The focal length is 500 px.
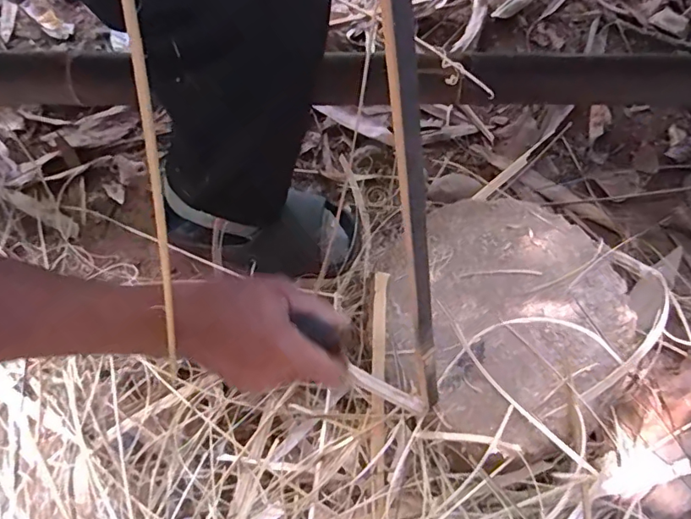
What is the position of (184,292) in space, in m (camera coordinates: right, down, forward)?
(-0.115, 0.023, 0.371)

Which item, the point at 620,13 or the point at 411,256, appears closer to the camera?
the point at 411,256

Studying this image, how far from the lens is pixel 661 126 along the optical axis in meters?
0.776

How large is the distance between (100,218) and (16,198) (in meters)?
0.118

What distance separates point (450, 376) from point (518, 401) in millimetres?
63

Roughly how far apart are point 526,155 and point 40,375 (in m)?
0.690

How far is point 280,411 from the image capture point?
0.614m

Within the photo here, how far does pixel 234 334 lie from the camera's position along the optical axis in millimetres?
371

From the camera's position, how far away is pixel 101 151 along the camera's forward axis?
76.4cm

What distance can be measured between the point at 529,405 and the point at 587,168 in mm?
445

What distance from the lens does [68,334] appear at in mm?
349

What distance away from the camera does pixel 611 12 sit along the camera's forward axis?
2.741 ft

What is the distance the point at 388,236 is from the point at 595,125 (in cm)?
37.6

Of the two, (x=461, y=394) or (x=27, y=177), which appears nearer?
(x=461, y=394)

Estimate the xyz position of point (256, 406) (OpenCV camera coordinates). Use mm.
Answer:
(-104, 174, 611)

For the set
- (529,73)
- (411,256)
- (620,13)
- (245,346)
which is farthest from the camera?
(620,13)

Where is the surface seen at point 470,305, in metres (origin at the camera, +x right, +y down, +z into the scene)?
(0.121, 0.043, 0.478)

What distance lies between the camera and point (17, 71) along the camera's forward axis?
59.3 cm

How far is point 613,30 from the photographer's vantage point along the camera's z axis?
83.1 cm

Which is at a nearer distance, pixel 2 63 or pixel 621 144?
pixel 2 63

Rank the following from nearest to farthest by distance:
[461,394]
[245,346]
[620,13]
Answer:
[245,346], [461,394], [620,13]

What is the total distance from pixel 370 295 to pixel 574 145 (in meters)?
0.452

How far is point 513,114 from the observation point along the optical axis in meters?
0.775
